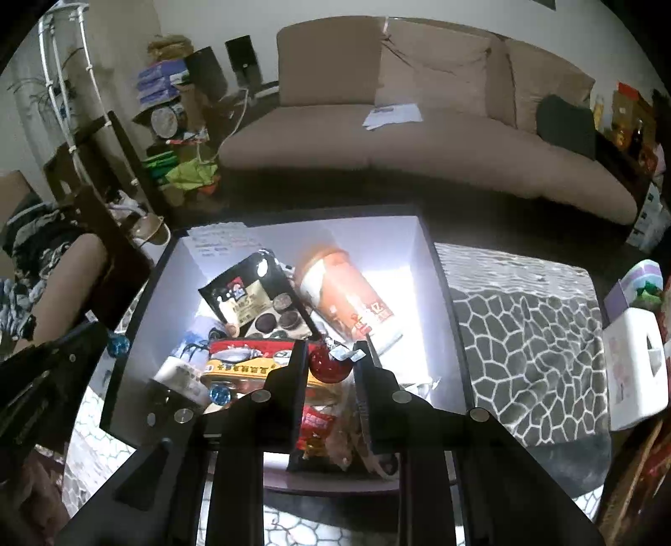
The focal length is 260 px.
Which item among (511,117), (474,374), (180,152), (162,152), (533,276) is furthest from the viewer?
(162,152)

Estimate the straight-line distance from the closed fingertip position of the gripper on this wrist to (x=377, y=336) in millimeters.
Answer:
135

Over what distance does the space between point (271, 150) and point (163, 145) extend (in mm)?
1034

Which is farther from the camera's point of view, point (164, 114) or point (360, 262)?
point (164, 114)

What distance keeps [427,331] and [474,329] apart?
8.4cm

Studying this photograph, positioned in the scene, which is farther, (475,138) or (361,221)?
(475,138)

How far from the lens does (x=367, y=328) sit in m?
0.261

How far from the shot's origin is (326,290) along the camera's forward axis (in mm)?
289

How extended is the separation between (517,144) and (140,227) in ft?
5.394

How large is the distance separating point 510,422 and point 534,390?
2.57 inches

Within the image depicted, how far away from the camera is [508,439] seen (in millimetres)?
49

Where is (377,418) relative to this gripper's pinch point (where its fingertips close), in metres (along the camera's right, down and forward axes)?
(0.013, 0.006, -0.059)

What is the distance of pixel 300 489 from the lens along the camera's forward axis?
131mm

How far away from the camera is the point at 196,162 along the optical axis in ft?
3.411

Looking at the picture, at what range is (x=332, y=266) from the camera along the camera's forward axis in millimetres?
295

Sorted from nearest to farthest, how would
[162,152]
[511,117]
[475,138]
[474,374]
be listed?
[474,374]
[475,138]
[511,117]
[162,152]

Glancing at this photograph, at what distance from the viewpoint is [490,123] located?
2.718 feet

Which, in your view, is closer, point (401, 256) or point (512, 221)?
point (401, 256)

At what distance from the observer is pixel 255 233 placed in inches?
12.73

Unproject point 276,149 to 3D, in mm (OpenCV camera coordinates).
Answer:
(-193, -467, 840)

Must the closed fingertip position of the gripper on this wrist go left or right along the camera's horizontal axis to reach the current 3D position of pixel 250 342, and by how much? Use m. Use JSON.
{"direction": "left", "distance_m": 0.076}

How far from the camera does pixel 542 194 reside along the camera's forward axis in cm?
63.1

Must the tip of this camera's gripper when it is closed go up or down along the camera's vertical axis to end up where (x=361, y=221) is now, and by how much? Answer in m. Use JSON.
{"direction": "up", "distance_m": 0.105}

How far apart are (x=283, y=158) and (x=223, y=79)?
3.800 feet

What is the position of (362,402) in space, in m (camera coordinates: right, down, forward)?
(0.011, 0.044, 0.083)

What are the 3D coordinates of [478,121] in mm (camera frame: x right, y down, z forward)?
(645, -677, 828)

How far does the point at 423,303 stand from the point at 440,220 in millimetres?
653
